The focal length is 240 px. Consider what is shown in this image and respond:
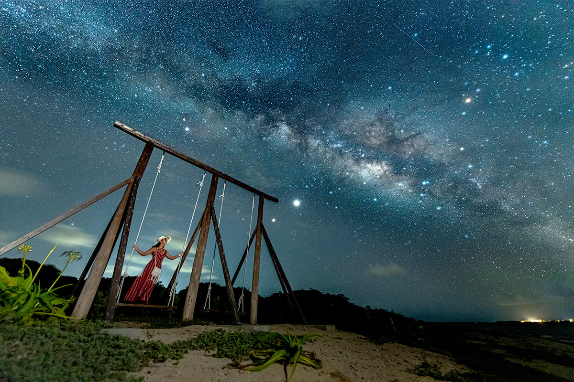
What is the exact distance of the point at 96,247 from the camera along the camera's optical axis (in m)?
5.87

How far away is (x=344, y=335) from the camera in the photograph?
744 centimetres

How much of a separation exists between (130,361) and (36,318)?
7.56 feet

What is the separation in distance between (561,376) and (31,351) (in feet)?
31.4

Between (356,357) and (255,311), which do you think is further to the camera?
(255,311)

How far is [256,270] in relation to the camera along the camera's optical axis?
8805 millimetres

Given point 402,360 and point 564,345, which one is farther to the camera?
point 564,345

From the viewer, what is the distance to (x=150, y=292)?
23.4 ft

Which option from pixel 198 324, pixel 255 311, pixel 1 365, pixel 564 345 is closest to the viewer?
pixel 1 365

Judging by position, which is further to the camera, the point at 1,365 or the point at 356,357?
the point at 356,357

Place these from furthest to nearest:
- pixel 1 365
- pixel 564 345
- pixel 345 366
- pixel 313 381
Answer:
pixel 564 345 > pixel 345 366 > pixel 313 381 > pixel 1 365

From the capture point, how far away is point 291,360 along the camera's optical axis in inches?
154

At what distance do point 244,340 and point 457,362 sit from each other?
4760 mm

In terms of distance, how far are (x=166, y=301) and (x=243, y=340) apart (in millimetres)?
6017

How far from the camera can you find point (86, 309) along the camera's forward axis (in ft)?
16.5

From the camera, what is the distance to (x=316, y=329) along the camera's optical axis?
26.3 ft

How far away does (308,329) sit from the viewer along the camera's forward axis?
7.61 m

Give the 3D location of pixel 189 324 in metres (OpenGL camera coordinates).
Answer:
(-2.64, -3.62, -6.55)

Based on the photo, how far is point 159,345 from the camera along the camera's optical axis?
377 centimetres

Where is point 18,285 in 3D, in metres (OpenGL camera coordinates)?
(-4.27, -1.50, -3.86)

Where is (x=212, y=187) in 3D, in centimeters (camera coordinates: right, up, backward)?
(-254, 11, -829)

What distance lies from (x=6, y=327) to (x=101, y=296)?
20.1ft

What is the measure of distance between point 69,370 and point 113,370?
550mm
